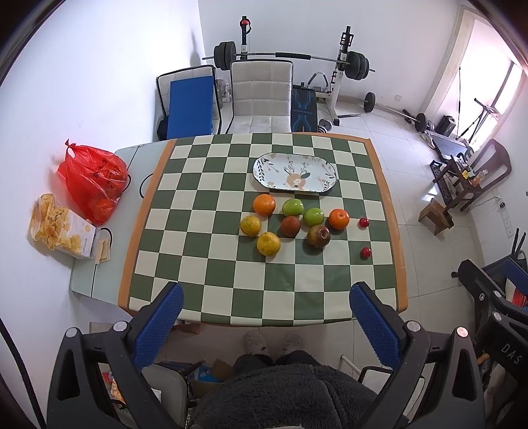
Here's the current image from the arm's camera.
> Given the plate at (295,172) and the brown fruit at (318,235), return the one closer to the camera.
The brown fruit
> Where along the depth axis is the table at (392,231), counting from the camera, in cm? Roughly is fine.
57 cm
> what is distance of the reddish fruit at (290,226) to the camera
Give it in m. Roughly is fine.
0.53 m
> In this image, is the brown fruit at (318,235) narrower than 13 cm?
Yes
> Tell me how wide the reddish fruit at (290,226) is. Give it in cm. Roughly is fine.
6 cm
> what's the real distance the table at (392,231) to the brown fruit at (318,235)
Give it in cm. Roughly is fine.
29 cm
